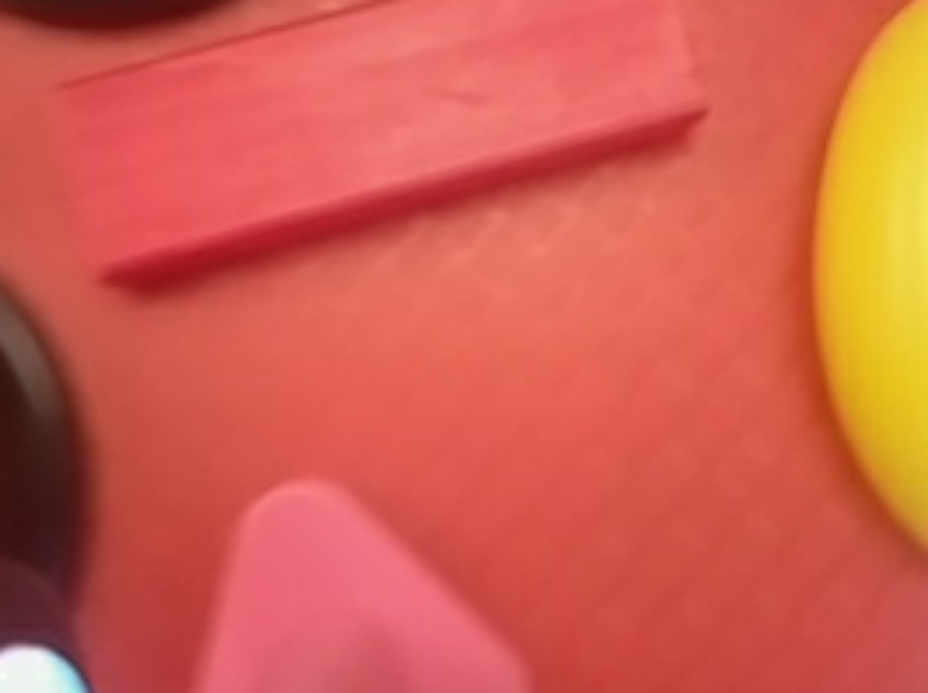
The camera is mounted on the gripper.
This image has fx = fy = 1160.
Compared to 70mm, is the red block wider?
No
How far from the camera would you say the red block is? Answer in a sentence.
Relative to the camera, the red block sits at a depth of 167mm.
How long is the red block please? Answer in a sentence.
Measured end to end, the red block is approximately 91mm.
